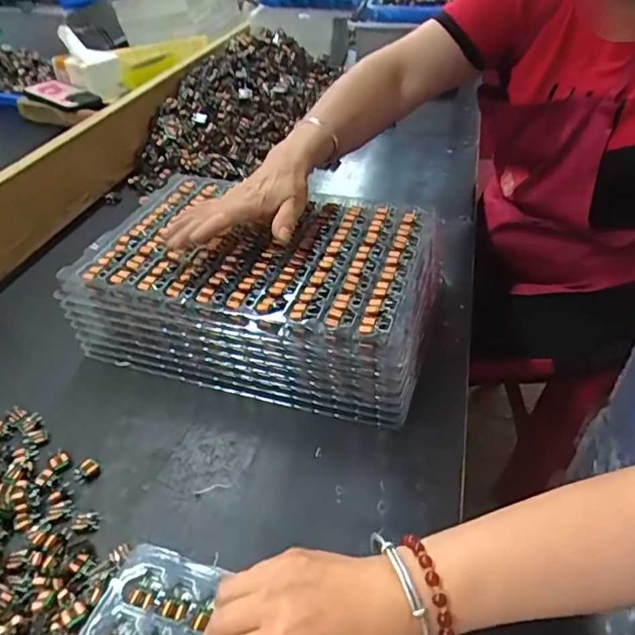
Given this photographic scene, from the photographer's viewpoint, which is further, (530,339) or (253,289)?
(530,339)

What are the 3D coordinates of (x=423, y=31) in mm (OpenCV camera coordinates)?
(133, -359, 665)

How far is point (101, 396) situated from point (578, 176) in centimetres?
64.3

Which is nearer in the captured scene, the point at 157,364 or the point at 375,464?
the point at 375,464

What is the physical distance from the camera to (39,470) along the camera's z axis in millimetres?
446

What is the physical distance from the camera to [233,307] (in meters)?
0.473

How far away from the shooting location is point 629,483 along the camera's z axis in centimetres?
32.5

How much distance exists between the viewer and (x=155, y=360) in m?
0.527

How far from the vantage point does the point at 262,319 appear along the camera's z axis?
1.500ft

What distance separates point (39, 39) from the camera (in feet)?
4.013

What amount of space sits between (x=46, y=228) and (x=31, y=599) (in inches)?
20.23

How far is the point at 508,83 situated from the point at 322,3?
662 millimetres

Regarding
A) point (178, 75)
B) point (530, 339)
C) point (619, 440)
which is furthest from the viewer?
point (178, 75)

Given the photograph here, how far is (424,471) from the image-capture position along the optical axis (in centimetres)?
43.7

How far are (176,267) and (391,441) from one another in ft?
0.863

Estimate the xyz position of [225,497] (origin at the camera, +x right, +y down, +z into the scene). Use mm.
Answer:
(-75, 147, 432)

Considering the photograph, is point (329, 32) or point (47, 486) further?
point (329, 32)

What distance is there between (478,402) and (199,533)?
97.8 centimetres

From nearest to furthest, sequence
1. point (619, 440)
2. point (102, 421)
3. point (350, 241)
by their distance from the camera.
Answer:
point (102, 421) < point (350, 241) < point (619, 440)

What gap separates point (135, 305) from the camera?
1.618ft

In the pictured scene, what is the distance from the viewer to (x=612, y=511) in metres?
0.309

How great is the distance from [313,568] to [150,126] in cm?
81.8

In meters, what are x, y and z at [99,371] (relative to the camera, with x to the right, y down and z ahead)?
(-0.227, 0.056, 0.551)
